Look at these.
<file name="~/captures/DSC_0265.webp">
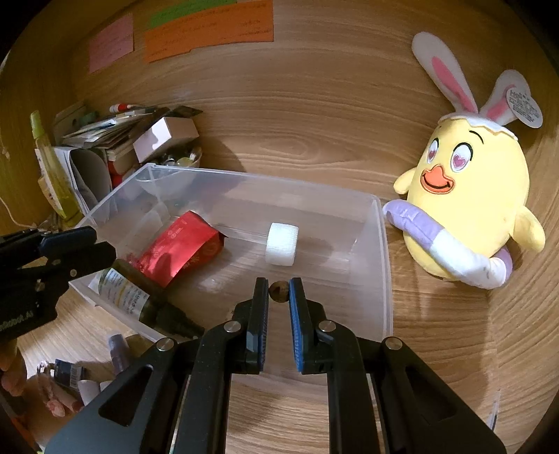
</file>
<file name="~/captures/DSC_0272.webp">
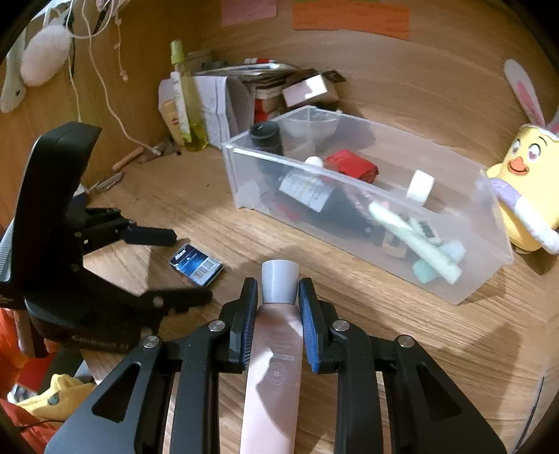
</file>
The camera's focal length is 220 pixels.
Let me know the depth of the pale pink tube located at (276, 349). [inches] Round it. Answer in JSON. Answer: {"estimate_in": 4}
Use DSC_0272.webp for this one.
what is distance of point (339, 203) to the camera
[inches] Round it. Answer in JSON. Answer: {"estimate_in": 6}
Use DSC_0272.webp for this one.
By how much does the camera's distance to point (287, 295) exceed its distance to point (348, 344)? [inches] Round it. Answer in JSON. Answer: {"estimate_in": 2}
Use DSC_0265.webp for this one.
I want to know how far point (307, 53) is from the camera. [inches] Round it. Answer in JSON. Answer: {"estimate_in": 8}
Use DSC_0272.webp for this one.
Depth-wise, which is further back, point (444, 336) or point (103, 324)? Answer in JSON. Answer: {"estimate": "point (444, 336)"}
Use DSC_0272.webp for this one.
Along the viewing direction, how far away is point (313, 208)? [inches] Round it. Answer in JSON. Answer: {"estimate_in": 7}
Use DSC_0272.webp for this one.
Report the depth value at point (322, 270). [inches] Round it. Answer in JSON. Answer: {"estimate_in": 7}
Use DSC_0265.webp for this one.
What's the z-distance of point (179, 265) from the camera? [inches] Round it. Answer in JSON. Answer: {"estimate_in": 7}
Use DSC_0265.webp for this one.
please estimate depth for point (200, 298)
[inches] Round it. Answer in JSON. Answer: {"estimate_in": 7}
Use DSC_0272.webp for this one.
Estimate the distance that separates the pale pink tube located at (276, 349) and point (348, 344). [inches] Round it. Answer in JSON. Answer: {"estimate_in": 2}
